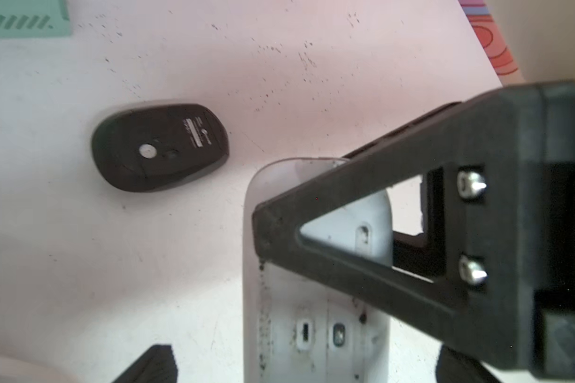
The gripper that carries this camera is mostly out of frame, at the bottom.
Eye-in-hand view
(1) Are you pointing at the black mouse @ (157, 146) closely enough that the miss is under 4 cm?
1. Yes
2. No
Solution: 2
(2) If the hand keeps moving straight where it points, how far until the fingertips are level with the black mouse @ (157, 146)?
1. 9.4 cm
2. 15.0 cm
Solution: 2
